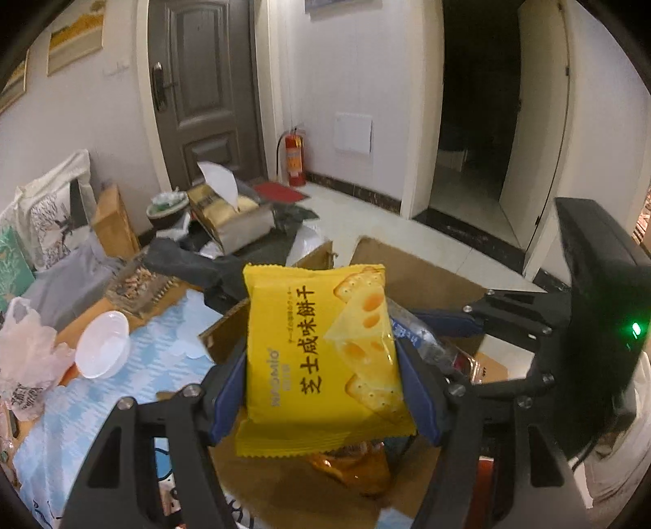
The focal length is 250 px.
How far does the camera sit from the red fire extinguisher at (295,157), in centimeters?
179.6 cm
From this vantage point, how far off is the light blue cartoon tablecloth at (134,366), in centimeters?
30.2 cm
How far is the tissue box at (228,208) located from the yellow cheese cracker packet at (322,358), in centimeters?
32.4 cm
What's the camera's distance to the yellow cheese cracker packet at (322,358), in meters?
0.101 m
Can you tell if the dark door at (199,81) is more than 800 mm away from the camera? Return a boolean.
true
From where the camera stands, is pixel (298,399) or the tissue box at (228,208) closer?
pixel (298,399)
